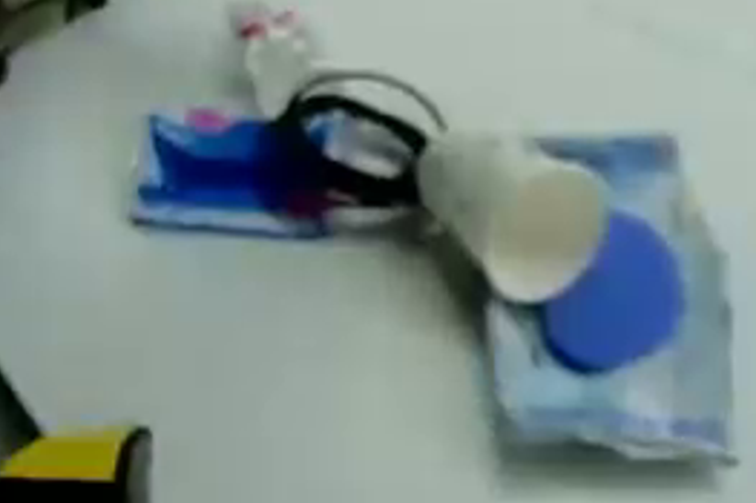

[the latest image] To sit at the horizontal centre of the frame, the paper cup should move left.
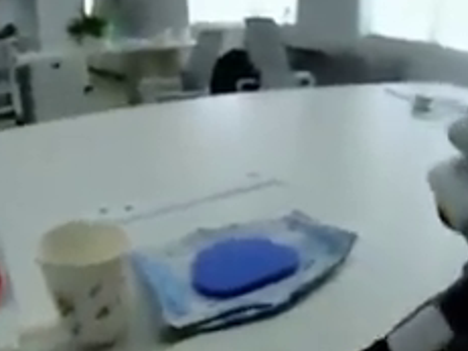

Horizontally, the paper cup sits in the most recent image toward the left.
